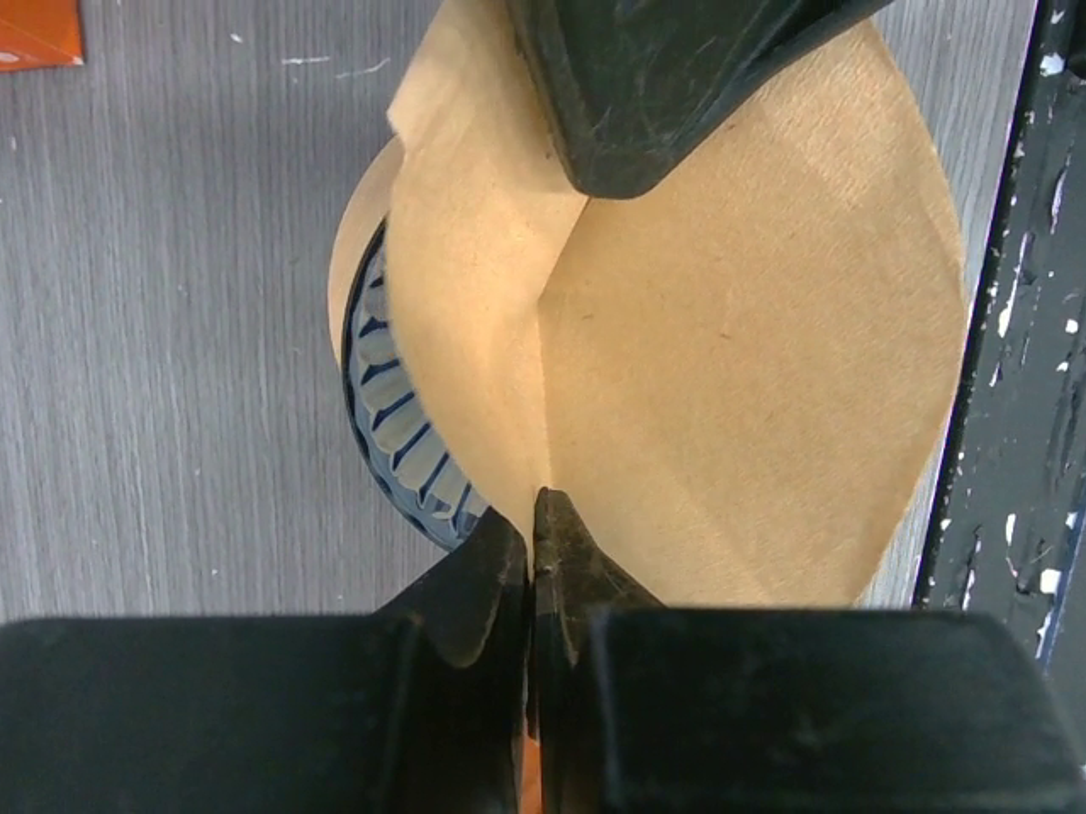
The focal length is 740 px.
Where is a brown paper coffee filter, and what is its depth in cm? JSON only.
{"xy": [679, 348], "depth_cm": 12.0}
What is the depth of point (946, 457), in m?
0.309
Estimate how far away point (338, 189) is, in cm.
27.4
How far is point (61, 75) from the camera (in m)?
0.260
